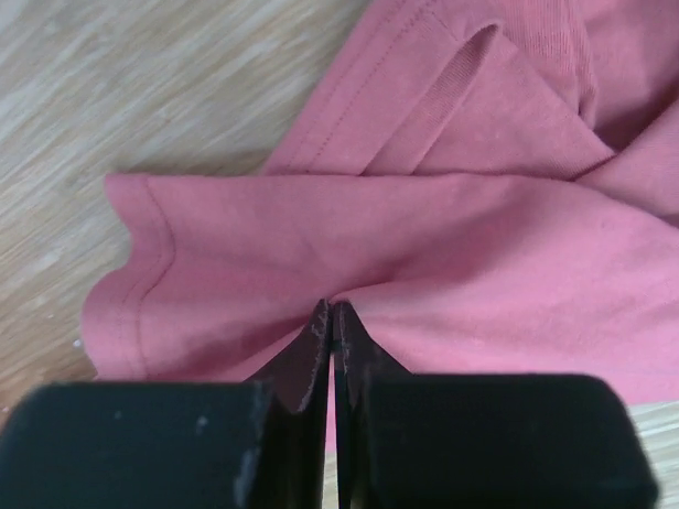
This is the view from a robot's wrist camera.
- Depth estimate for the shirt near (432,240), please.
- Roughly 0.149 metres from the viewpoint.
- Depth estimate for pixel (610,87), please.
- Roughly 0.131 metres from the viewpoint.
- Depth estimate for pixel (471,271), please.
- Roughly 0.142 metres from the viewpoint.
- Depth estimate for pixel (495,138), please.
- Roughly 0.135 metres from the viewpoint.
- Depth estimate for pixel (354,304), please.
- Roughly 0.151 metres from the viewpoint.
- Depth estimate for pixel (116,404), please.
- Roughly 0.033 metres from the viewpoint.
